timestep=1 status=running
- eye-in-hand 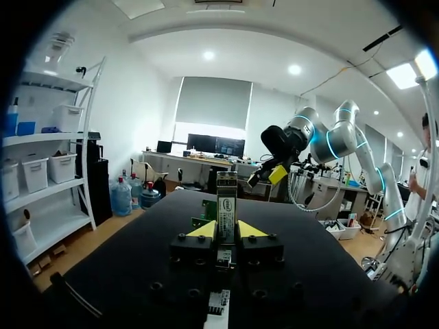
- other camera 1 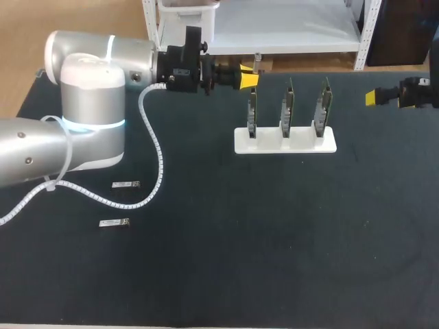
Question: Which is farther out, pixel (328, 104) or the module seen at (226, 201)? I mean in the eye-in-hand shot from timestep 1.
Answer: pixel (328, 104)

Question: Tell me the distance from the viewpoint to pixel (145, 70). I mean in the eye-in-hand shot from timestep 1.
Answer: approx. 1.90 m

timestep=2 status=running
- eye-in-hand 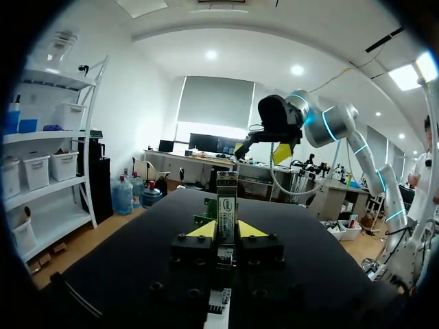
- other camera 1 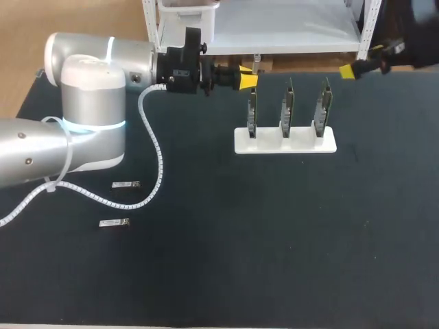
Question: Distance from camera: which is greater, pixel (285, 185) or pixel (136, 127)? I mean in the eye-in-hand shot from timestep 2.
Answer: pixel (285, 185)

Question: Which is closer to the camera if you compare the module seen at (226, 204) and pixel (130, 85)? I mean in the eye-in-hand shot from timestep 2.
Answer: the module seen at (226, 204)

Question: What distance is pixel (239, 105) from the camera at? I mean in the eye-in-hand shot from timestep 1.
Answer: approx. 2.89 m

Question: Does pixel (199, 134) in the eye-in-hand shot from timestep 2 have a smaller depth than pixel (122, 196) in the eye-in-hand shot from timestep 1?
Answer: no

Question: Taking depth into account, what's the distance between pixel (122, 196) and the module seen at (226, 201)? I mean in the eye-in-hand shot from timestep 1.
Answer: approx. 1.84 m

